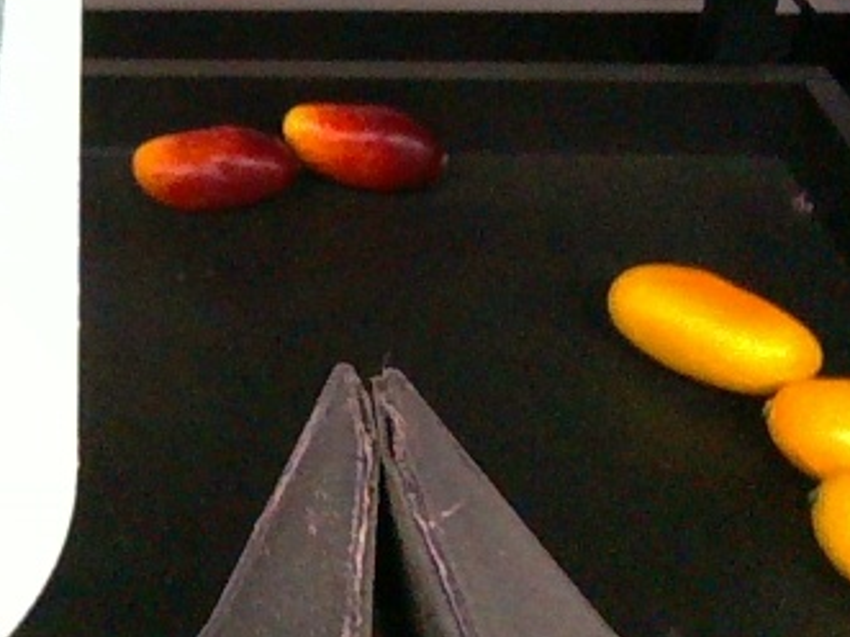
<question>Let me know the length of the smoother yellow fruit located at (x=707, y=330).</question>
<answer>11.6 cm</answer>
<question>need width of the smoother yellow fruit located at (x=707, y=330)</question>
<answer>6.1 cm</answer>
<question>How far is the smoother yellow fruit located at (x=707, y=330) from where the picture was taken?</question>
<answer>59.7 cm</answer>
